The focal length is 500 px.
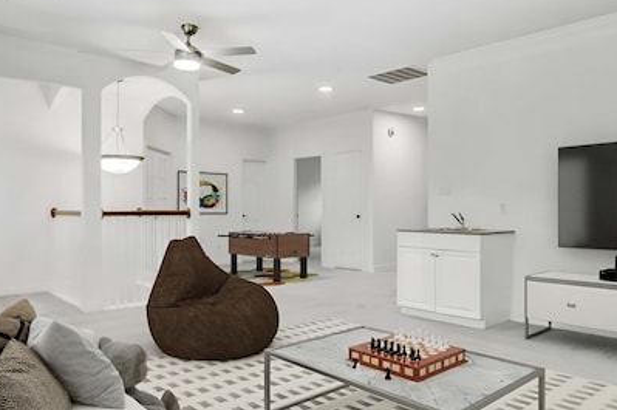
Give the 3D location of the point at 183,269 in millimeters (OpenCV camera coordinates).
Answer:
(-971, 504, 3800)

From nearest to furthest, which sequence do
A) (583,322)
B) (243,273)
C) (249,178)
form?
(583,322) → (243,273) → (249,178)

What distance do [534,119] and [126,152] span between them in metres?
5.41

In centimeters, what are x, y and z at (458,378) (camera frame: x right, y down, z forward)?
(67, 78, 225)

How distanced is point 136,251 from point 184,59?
8.41 ft

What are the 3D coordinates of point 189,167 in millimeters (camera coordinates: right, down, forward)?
(-1430, -440, 5920)

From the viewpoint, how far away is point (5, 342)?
5.90 feet

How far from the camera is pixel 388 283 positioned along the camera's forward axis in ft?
23.8

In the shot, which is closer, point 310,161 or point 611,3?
point 611,3

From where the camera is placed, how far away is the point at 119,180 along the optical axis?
7.28 metres

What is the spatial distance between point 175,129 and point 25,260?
354 cm

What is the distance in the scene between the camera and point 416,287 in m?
5.13

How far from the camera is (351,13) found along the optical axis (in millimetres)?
4251

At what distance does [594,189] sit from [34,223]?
6.53 metres

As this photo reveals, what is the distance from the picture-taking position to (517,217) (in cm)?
497

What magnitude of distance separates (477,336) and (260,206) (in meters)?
6.49

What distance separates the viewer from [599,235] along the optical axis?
4.33 metres

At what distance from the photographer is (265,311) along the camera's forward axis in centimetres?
372

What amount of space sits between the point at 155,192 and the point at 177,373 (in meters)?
5.44

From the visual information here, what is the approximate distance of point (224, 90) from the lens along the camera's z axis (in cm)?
702

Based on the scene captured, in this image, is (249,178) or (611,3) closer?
(611,3)

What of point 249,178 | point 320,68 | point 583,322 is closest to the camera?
point 583,322

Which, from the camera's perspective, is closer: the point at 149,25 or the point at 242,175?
the point at 149,25
